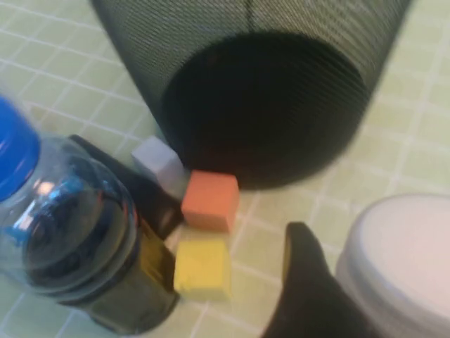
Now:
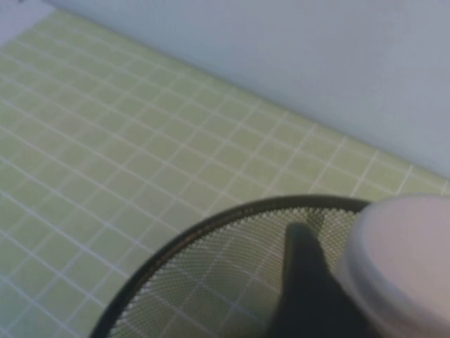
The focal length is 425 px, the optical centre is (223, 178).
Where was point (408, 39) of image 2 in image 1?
out of view
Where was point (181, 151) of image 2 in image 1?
out of view
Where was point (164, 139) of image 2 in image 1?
out of view
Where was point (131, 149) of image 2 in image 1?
out of view
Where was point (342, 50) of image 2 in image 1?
out of view
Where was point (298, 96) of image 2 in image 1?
out of view
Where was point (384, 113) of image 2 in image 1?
out of view
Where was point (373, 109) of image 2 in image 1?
out of view
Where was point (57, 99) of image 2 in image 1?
out of view
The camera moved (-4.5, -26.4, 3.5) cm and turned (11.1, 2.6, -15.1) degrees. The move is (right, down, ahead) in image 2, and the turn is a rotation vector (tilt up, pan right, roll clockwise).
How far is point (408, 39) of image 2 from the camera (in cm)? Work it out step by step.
Same point in image 1: out of view, so can't triangulate
Estimated depth ≈ 47.0 cm
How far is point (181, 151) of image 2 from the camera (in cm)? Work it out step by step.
Same point in image 1: out of view, so can't triangulate
Estimated depth ≈ 73.2 cm
